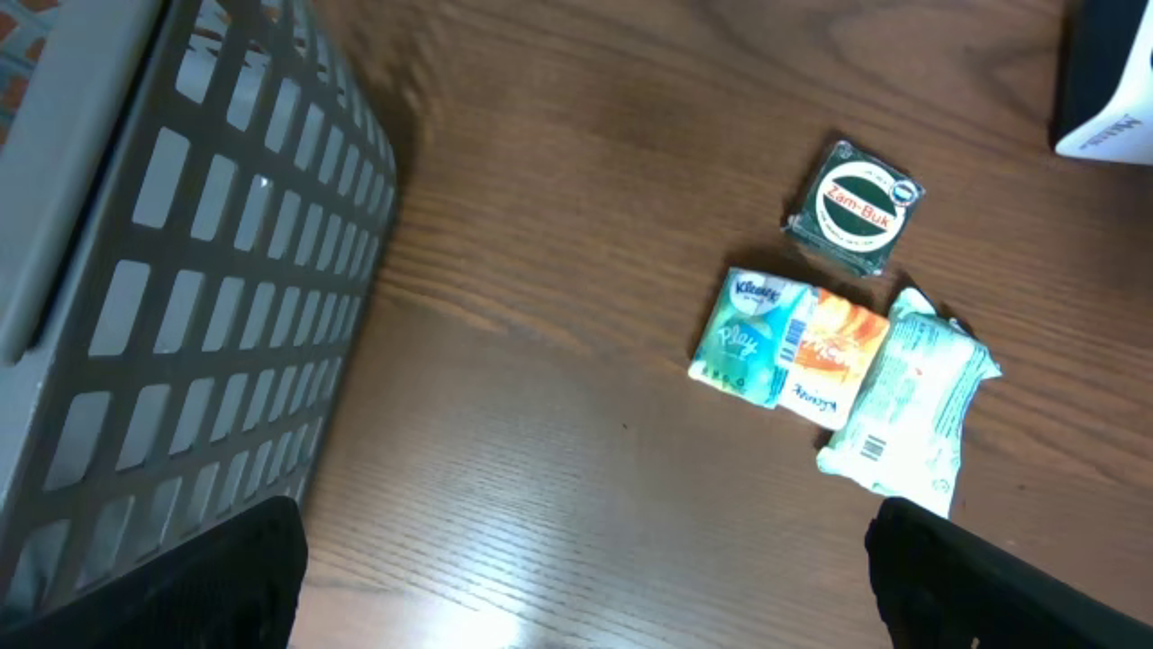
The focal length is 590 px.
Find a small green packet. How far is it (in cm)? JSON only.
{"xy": [862, 197], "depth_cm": 35.8}
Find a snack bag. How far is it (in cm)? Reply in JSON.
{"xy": [847, 330], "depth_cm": 35.1}
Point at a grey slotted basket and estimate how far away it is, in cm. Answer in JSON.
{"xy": [170, 386], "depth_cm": 18.8}
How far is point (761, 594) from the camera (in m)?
0.375
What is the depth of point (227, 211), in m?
0.193
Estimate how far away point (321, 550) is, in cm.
38.1
